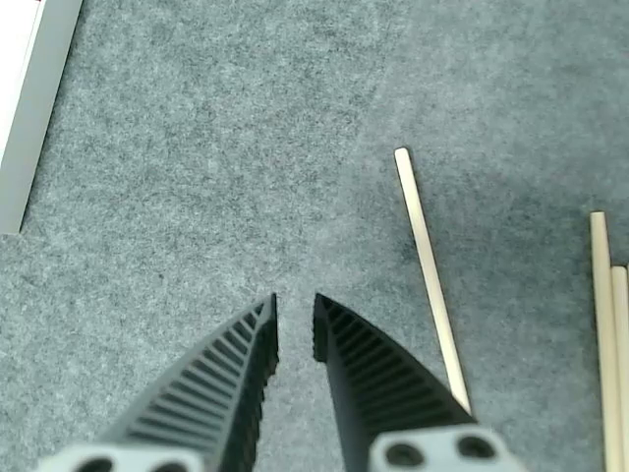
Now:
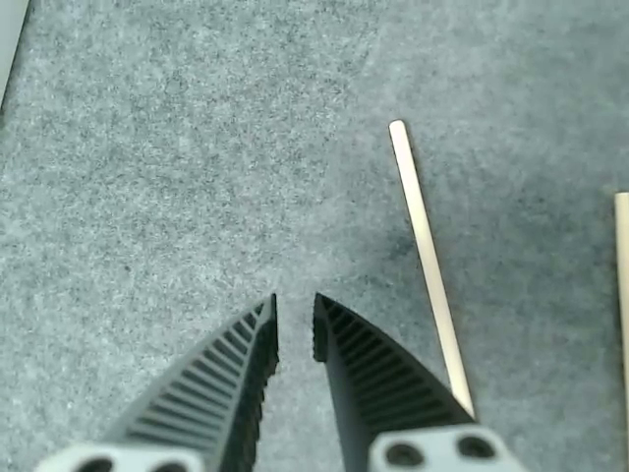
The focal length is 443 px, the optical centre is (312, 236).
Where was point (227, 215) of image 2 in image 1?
[251, 230]
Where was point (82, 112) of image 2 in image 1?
[120, 137]
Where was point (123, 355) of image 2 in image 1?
[157, 353]
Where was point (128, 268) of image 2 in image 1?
[161, 276]
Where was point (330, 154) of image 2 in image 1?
[342, 176]
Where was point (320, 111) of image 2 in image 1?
[334, 138]
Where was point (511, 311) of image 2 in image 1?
[501, 314]
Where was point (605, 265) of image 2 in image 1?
[583, 274]
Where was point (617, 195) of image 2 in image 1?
[593, 214]
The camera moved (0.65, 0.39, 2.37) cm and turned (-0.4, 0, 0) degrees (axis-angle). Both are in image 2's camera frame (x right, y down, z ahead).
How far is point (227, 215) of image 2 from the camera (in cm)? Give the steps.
Same point in image 1: (251, 230)
Lens distortion: small
Corrected for the turn = (251, 230) rotated by (0.4, 0, 0) degrees = (251, 227)
Parallax in x = 251 − 227 = 24 px
Pixels from centre = 251 − 312 = -61 px
Depth = (focal length × move right − pixels from centre × move ahead) ÷ parallax = (443 × 0.65 − (-61) × 2.37) ÷ 24 = (287.95 − (-144.57)) ÷ 24 = 432.52 ÷ 24 = 18.0 cm
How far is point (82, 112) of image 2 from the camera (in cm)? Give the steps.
Same point in image 1: (120, 137)
Lens distortion: small
Corrected for the turn = (120, 137) rotated by (0.4, 0, 0) degrees = (120, 134)
Parallax in x = 120 − 82 = 38 px
Pixels from centre = 120 − 312 = -192 px
Depth = (focal length × move right − pixels from centre × move ahead) ÷ parallax = (443 × 0.65 − (-192) × 2.37) ÷ 38 = (287.95 − (-455.04)) ÷ 38 = 742.99 ÷ 38 = 19.6 cm
